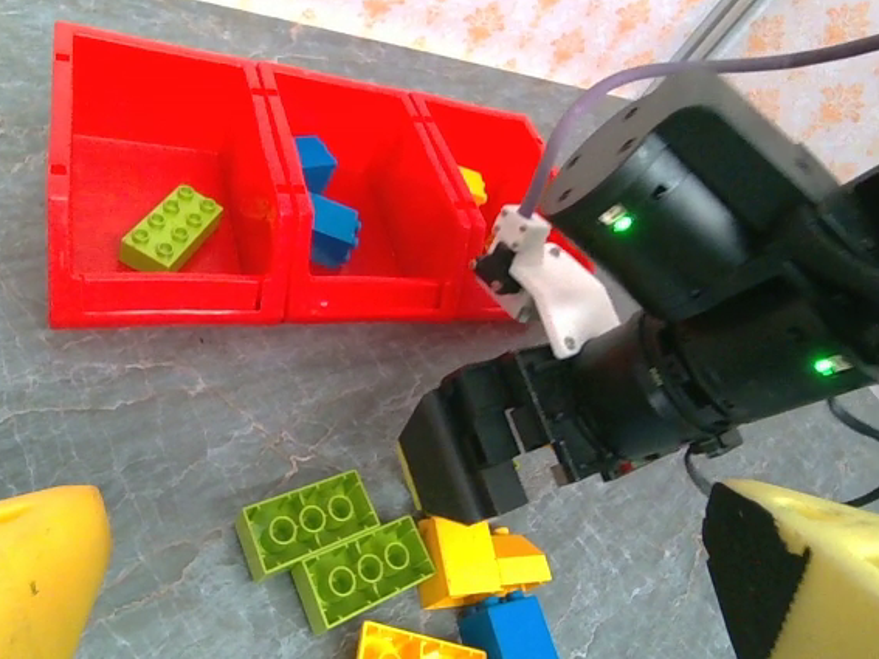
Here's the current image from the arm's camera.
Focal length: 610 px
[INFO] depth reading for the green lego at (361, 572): 0.302 m
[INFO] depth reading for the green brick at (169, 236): 0.366 m
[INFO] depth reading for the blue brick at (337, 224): 0.410 m
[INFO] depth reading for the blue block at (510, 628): 0.295 m
